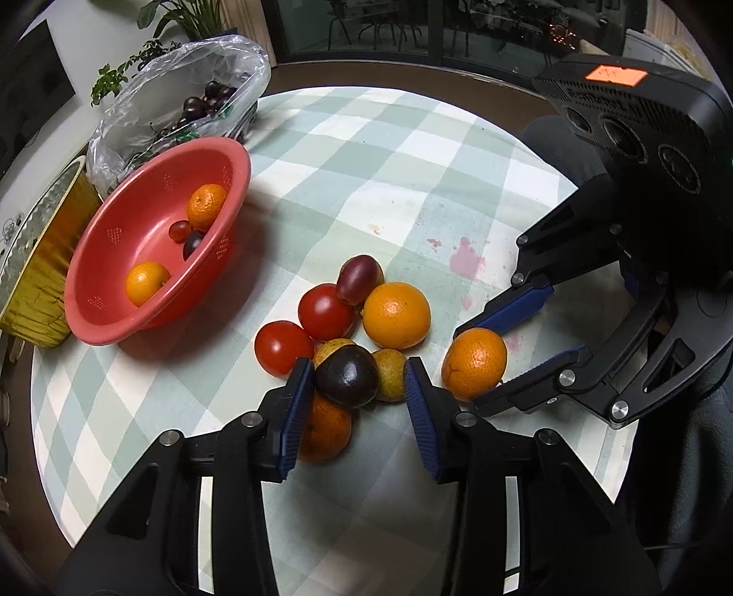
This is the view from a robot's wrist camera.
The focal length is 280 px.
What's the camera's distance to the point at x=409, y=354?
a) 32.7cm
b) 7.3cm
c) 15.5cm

c

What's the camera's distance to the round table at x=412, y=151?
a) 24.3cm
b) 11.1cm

a

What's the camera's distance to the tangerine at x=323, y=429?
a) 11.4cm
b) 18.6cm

a

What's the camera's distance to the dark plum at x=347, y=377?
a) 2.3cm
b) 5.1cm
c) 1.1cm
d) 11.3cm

d

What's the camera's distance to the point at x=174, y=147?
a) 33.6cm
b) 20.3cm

b

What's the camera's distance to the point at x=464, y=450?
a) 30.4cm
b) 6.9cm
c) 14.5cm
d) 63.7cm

b

